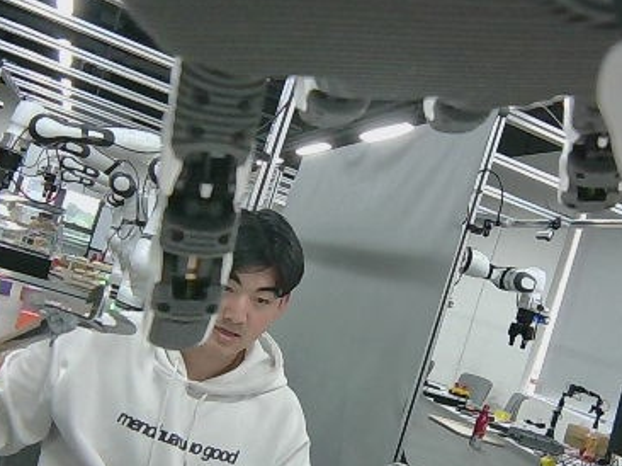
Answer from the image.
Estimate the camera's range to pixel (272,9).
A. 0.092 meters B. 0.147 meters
A

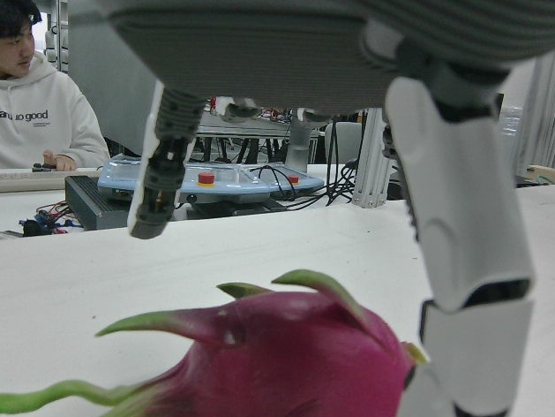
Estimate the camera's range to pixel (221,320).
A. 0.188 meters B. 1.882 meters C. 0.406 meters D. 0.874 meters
A

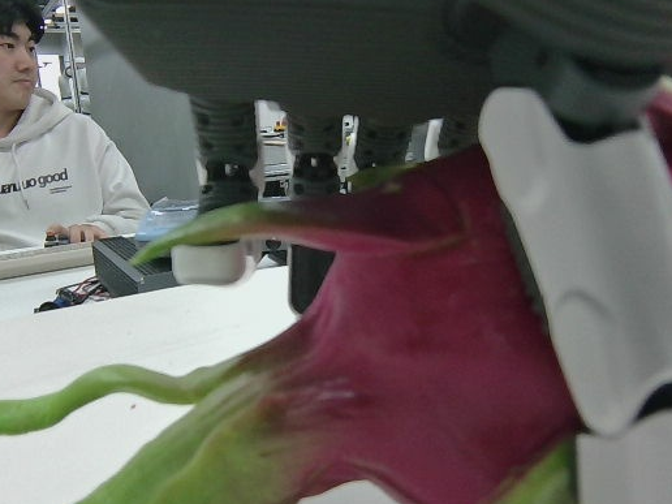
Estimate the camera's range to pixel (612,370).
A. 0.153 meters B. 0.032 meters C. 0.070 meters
C

